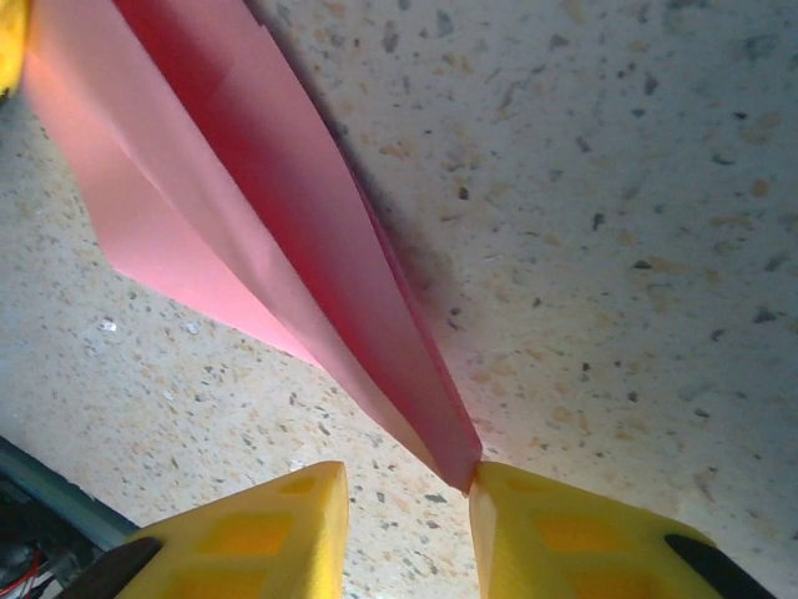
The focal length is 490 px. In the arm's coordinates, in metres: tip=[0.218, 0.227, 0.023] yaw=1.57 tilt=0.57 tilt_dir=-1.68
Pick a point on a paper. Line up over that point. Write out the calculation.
Paper: pixel (222, 196)
Where the gripper would land: (448, 439)
Gap right in the picture ≈ -0.046 m
Gap up in the picture ≈ 0.050 m
Picture right, in the arm's axes = (cos(yaw), sin(yaw)) = (cos(1.57), sin(1.57)) = (0.001, 1.000)
Picture up, in the arm's axes = (-sin(yaw), cos(yaw)) = (-1.000, 0.001)
Move = gap right × picture right + gap up × picture up = -0.046 × (0.001, 1.000) + 0.050 × (-1.000, 0.001) = (-0.050, -0.046) m
New position = tip + move = (0.218, 0.227) + (-0.050, -0.046) = (0.168, 0.181) m
Distance to move = √((-0.050)² + (-0.046)²) = 0.068 m
Lined up to begin with (within 0.02 m)? 0.068 ≥ 0.02, so no
